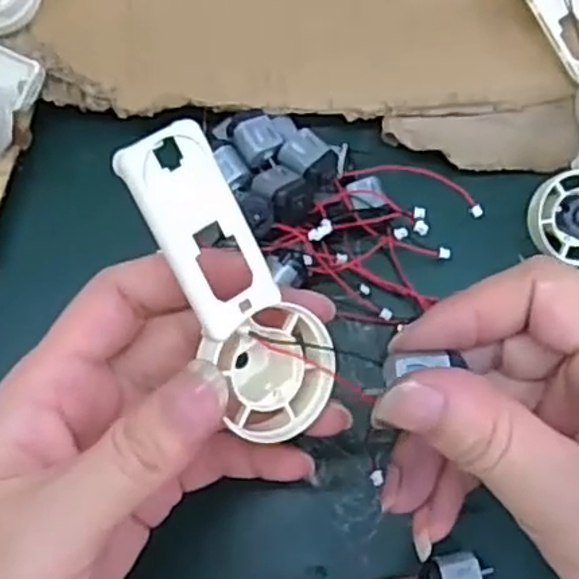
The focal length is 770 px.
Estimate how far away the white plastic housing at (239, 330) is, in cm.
21.9
